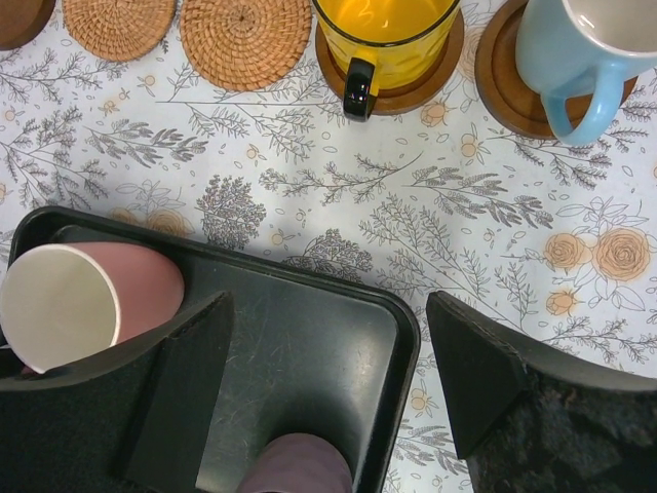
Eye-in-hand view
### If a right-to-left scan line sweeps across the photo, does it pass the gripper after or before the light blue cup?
after

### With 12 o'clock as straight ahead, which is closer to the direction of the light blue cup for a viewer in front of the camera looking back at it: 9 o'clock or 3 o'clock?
9 o'clock

